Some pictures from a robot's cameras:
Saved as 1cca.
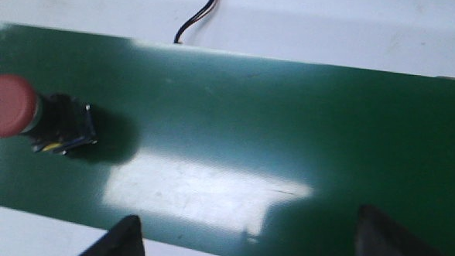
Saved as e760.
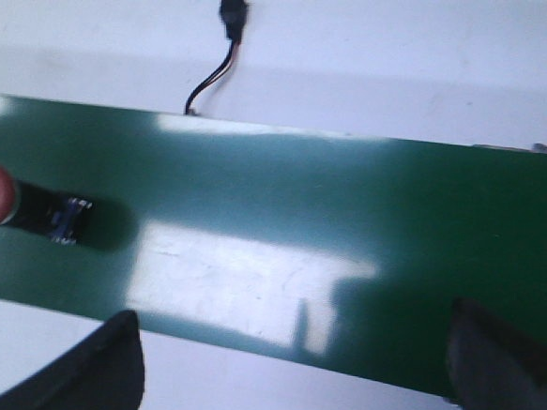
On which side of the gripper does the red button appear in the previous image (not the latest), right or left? left
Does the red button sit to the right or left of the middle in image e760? left
